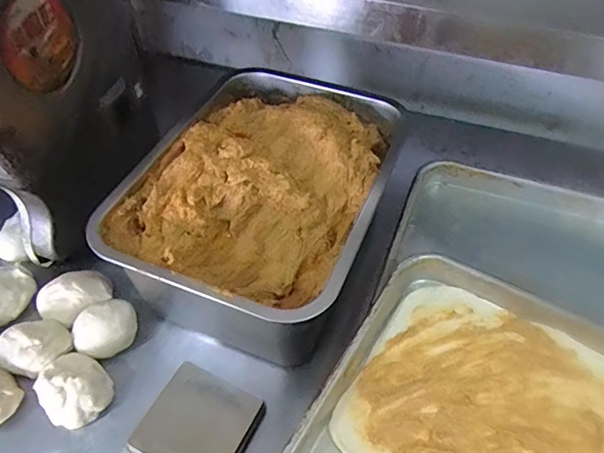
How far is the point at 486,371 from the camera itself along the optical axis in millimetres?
408

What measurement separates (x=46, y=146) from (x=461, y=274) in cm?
44.9

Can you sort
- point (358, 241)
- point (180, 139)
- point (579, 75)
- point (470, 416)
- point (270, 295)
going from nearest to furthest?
point (470, 416) → point (358, 241) → point (270, 295) → point (180, 139) → point (579, 75)

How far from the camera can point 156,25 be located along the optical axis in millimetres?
961

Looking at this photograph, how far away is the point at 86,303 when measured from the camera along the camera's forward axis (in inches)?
22.61

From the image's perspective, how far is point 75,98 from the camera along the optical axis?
21.90 inches

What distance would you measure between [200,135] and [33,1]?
21.1 cm

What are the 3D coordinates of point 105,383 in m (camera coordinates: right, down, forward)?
(-0.210, 0.167, 0.515)

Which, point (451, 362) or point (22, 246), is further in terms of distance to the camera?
point (22, 246)

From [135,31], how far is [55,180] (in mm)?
480

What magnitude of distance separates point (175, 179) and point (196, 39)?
0.549 m

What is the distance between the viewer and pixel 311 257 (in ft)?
1.792

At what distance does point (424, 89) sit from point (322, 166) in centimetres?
38.9

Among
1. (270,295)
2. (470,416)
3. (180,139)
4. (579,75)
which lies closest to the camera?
(470,416)

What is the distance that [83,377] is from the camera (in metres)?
0.498

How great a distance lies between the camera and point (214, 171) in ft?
1.753

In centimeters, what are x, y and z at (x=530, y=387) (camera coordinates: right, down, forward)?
(18.9, 13.3, 39.9)

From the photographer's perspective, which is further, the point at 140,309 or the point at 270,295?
the point at 140,309

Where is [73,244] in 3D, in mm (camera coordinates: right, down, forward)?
(-290, 22, 613)

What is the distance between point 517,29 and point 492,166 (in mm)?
208

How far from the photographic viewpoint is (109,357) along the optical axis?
0.550 m

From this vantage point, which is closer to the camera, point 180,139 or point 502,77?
point 180,139

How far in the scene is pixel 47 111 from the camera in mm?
508
